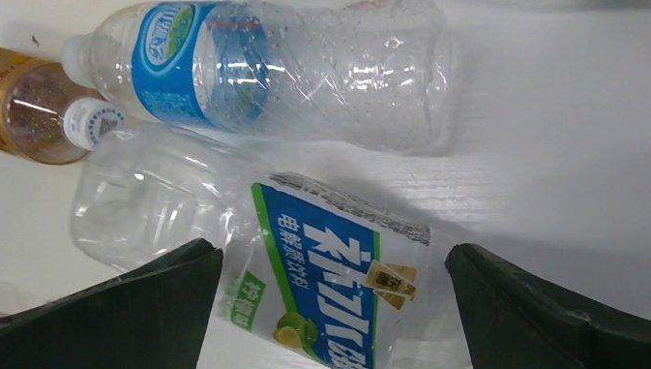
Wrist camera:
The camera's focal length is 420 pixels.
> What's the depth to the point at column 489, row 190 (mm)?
It's about 188 millimeters away.
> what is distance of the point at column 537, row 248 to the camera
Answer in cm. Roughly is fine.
18 centimeters from the camera.
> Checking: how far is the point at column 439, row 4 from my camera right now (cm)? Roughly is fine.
Depth: 20 centimeters.
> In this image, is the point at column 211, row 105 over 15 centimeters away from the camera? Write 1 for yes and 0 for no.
1
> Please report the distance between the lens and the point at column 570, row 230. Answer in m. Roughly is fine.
Roughly 0.17 meters.
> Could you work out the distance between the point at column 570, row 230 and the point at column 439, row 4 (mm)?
122 millimeters or so.
